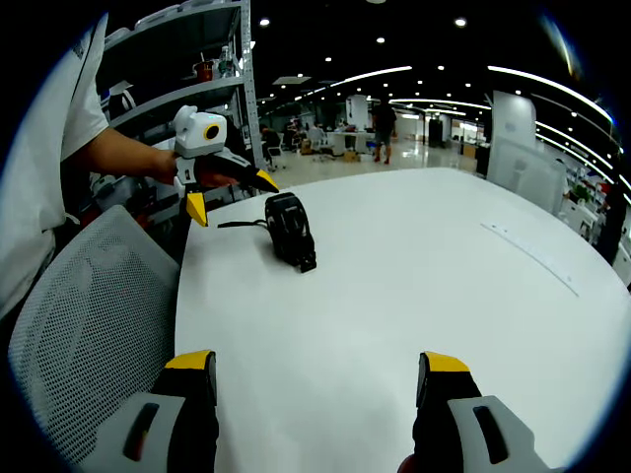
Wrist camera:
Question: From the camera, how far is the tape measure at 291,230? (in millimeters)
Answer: Somewhere near 278 millimeters.

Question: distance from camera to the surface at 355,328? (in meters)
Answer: I'd say 0.198 meters.

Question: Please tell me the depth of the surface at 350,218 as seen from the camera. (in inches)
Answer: Close to 16.3 inches.

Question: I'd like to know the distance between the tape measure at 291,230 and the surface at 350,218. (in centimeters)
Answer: Straight line: 17.3 centimeters.

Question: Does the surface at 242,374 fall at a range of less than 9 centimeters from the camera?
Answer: no

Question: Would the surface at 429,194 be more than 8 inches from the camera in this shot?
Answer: yes

